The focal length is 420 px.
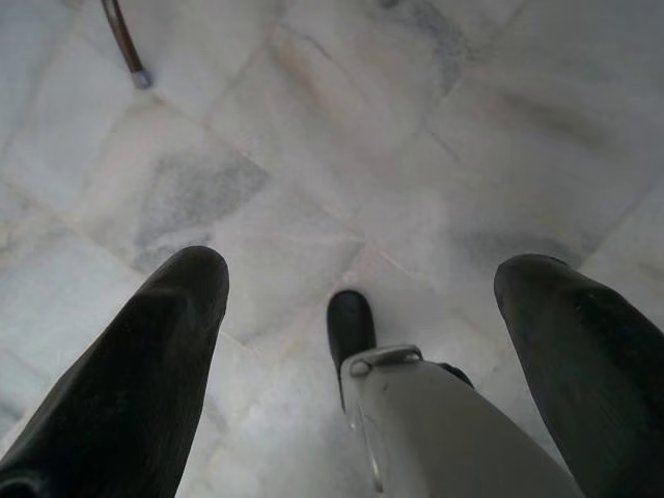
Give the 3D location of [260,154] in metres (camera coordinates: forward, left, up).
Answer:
(0.638, 0.112, 0.141)

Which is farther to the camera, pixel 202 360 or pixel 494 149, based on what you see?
pixel 494 149

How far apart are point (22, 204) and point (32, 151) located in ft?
0.28

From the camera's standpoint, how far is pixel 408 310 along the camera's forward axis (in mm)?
629

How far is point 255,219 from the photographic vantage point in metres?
0.64

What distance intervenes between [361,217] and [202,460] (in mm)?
443

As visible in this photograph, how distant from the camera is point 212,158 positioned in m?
0.64

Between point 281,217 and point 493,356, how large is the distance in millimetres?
376

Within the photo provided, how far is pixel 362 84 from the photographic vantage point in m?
0.63

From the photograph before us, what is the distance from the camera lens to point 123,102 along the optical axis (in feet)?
2.12

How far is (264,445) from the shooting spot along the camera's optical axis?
2.102 ft

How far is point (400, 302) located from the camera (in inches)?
24.77

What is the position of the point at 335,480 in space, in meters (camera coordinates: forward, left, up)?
(0.637, 0.000, -0.353)

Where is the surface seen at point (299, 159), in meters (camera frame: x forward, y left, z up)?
(0.635, 0.054, 0.132)

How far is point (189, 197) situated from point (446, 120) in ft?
1.32

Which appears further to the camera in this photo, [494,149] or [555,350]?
[494,149]

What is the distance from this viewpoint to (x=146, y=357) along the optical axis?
6.2 centimetres

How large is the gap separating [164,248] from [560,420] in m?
0.65

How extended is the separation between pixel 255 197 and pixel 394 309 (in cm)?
26.7

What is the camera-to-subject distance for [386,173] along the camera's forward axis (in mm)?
631

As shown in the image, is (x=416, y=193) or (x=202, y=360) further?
(x=416, y=193)
